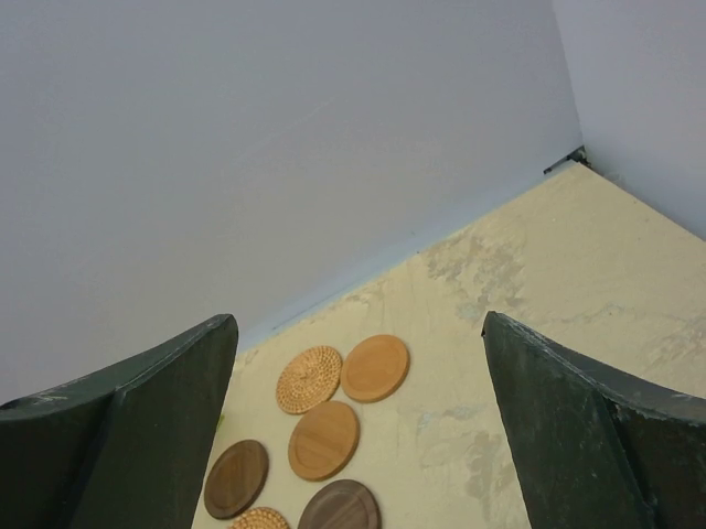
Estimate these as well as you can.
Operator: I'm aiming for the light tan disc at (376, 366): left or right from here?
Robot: right
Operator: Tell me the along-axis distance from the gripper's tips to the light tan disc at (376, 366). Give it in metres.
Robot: 0.161 metres
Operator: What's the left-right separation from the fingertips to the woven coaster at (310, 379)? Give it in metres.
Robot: 0.065 metres left
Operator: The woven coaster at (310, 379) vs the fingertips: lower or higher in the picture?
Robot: lower
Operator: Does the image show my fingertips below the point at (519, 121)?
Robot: yes
